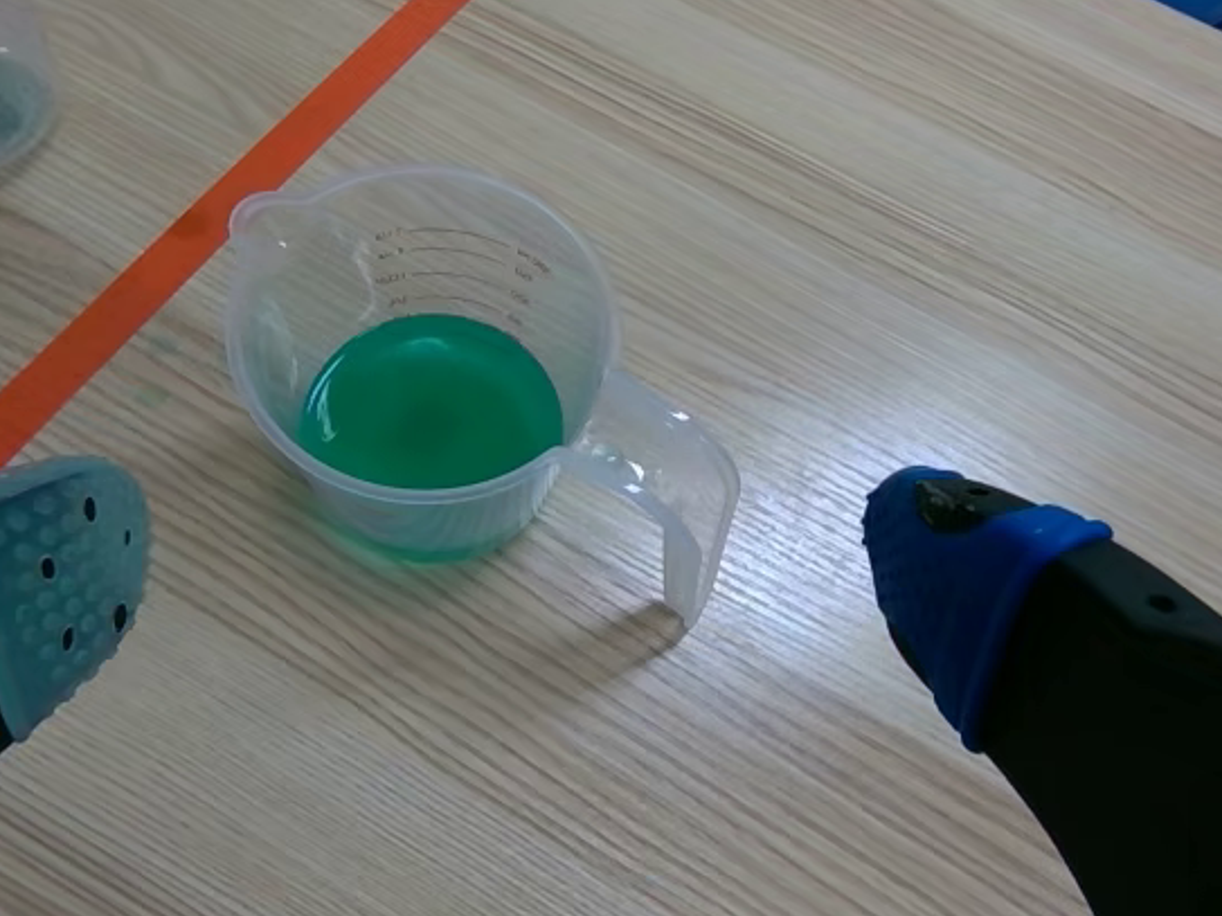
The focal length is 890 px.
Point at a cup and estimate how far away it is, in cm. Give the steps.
Position in the image: (365, 253)
Endpoints: (436, 560), (524, 192)
Size in the image = sqrt((524 - 436)^2 + (560 - 192)^2) = 378 px
Real size ≈ 10.7 cm
Distance from the camera = focal length * real size / size in the image = 890 * 10.7 / 378 = 25.2 cm
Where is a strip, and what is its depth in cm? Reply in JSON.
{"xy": [30, 399], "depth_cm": 28.2}
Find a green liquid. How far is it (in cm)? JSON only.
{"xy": [430, 401], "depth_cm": 27.2}
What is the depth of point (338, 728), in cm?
25.5
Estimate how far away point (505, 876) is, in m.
0.244
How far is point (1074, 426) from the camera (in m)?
0.326
